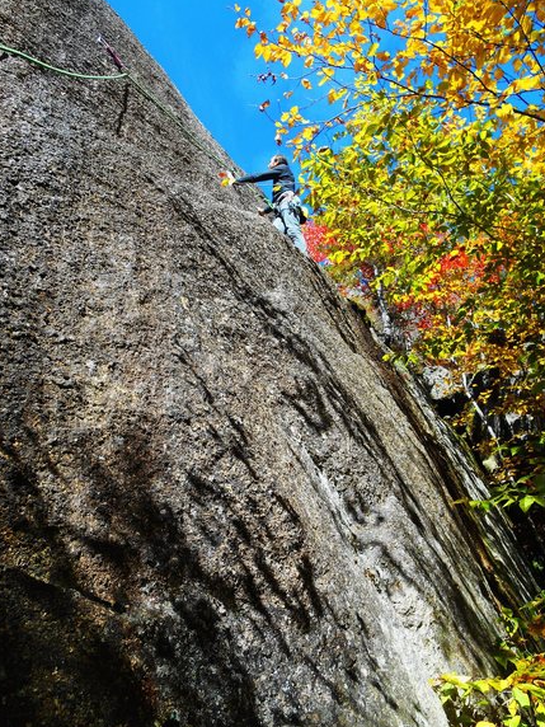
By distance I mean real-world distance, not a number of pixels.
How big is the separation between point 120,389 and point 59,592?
125 cm

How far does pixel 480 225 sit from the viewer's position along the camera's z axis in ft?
14.5

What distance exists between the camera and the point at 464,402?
15909 millimetres

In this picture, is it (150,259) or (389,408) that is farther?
(389,408)

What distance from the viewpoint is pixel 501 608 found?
4975mm

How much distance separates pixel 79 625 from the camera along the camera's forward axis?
197 cm

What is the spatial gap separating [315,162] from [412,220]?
1.32 meters

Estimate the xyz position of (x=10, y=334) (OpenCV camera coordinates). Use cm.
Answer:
(-153, -17, 268)

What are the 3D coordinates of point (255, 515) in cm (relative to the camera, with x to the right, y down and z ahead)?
(-11, 99, 297)

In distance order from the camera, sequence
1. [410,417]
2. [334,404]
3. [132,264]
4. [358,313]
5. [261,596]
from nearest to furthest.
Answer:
[261,596] < [132,264] < [334,404] < [410,417] < [358,313]

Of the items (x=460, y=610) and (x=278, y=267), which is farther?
(x=278, y=267)

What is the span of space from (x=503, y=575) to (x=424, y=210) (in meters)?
5.51

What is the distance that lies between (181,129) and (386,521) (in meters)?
6.94

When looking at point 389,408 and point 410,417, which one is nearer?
point 389,408

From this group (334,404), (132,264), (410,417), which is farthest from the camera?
(410,417)

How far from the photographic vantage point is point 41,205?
345 centimetres

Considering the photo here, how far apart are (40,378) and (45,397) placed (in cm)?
13

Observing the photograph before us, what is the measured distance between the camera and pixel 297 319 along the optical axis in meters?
5.28

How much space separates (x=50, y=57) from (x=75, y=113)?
48.5 inches

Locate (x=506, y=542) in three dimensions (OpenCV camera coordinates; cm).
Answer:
(464, 354, 899)

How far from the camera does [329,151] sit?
5451 millimetres

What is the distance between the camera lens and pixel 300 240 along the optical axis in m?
8.49

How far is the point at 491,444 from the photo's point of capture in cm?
1152
